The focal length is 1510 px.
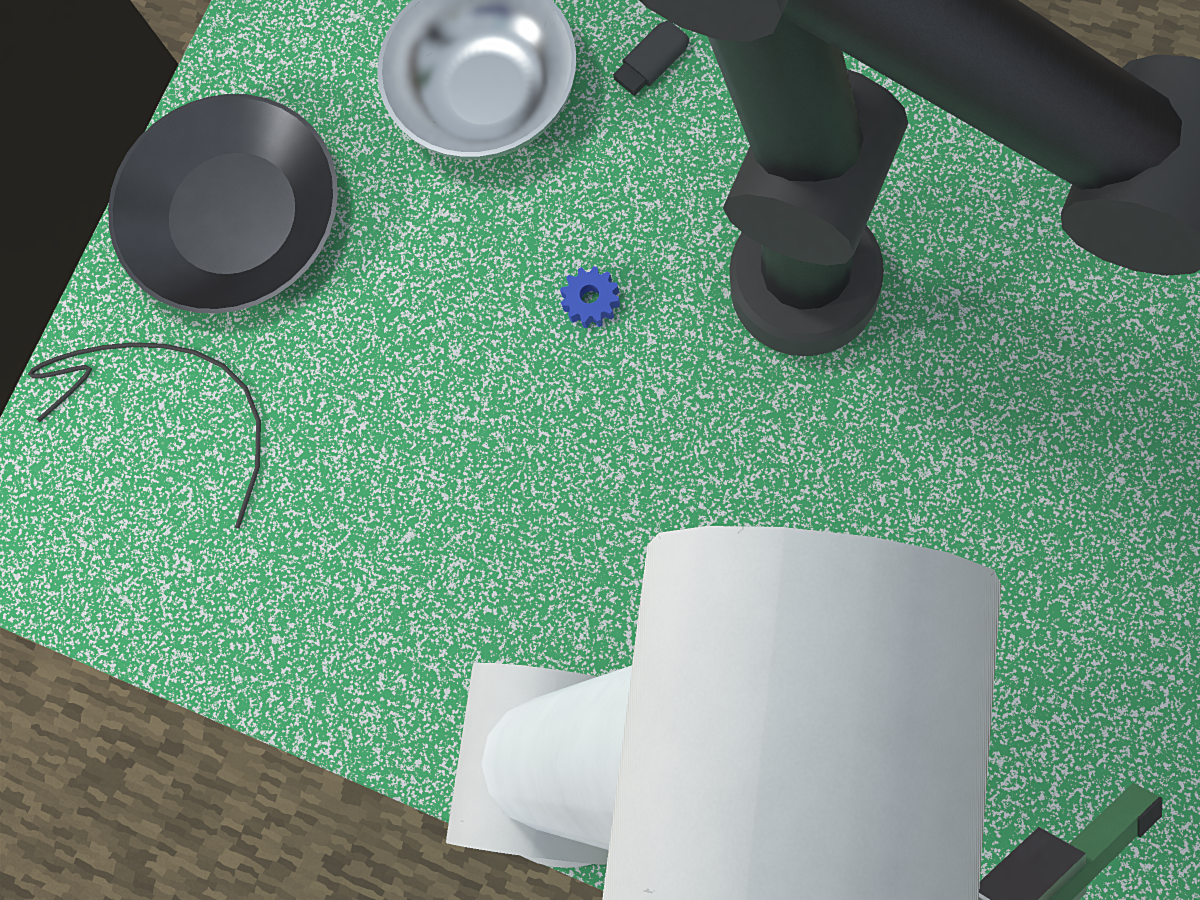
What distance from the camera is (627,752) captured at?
32.7 centimetres

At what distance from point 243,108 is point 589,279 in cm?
25.8

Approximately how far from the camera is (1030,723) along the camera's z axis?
86.1 centimetres

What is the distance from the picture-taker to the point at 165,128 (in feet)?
3.23

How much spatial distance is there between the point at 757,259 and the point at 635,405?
4.55 inches

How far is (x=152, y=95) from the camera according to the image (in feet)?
5.22

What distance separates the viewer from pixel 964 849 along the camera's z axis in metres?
0.31

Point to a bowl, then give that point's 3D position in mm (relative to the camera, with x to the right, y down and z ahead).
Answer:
(476, 73), at (-81, -247, 991)

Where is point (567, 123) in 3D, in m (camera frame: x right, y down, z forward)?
(-0.021, -0.212, 0.980)

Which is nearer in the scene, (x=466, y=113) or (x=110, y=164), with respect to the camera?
(x=466, y=113)

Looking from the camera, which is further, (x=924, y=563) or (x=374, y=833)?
(x=374, y=833)

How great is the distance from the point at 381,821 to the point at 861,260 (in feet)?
3.78

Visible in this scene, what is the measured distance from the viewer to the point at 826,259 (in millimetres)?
772

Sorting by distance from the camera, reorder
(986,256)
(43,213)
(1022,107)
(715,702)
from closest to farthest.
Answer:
(715,702) < (1022,107) < (986,256) < (43,213)

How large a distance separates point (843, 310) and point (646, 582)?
0.58 meters

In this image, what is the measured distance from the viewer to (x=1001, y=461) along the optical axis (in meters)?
0.90

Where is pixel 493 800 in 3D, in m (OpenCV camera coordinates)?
(-0.050, 0.163, 0.703)

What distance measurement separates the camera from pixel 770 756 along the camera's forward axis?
0.30 metres
